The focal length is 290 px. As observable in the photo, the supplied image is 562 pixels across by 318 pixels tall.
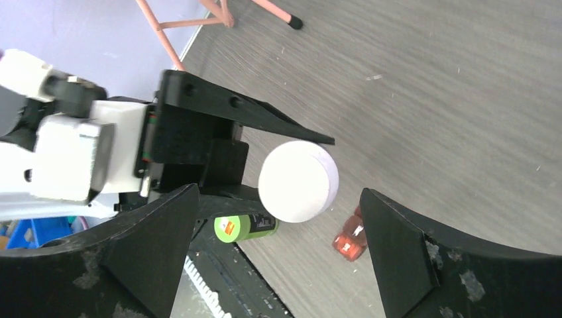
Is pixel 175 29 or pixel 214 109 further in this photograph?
pixel 175 29

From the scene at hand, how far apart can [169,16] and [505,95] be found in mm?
691

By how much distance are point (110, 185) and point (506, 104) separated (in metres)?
0.434

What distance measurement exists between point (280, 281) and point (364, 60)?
1.274ft

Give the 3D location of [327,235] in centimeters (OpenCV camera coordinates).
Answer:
(7.0, 11.8, 44.9)

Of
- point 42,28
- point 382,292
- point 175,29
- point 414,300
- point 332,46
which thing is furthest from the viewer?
point 175,29

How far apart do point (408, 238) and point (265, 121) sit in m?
0.133

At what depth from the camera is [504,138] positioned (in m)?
0.351

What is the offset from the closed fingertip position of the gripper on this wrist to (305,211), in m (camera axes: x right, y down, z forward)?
(0.015, 0.010, 0.004)

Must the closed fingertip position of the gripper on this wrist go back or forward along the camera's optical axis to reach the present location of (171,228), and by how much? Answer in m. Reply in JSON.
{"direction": "back", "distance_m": 0.029}

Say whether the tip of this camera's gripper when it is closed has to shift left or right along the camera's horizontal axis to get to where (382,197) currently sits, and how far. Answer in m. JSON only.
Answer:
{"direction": "right", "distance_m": 0.047}

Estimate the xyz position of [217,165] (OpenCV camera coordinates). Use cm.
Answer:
(-5.4, 0.5, 23.5)

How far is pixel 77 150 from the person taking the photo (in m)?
0.136

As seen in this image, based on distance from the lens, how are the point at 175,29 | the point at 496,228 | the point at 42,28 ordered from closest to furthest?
the point at 496,228, the point at 42,28, the point at 175,29

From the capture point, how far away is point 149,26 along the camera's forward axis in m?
0.666

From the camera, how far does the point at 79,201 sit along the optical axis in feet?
0.464

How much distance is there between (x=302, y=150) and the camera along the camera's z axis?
169 mm

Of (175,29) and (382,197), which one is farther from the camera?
(175,29)

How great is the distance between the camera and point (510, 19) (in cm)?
36.3

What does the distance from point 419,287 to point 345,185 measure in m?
0.361

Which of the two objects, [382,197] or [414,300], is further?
[382,197]

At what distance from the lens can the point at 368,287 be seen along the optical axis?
0.408m

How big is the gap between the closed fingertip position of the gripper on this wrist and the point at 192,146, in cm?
9.0

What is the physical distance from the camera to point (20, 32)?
0.533 m

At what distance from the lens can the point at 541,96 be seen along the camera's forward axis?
1.109 feet

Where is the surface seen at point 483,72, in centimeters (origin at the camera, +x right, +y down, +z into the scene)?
(26.2, -11.4, 37.0)

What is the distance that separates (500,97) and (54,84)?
17.59 inches
